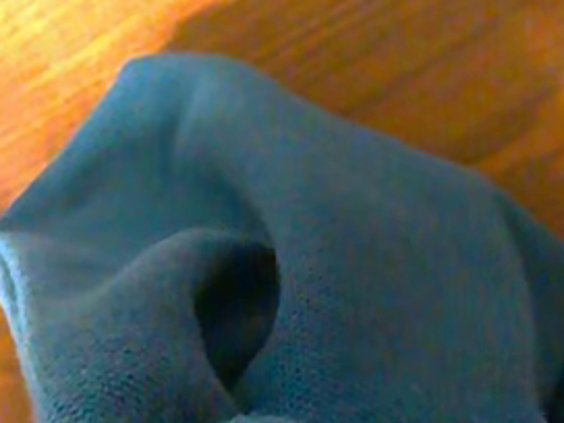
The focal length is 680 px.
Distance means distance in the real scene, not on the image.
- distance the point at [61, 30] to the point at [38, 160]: 6.0 centimetres
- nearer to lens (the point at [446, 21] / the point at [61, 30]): the point at [446, 21]
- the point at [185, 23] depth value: 28.3 centimetres
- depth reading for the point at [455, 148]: 24.2 centimetres
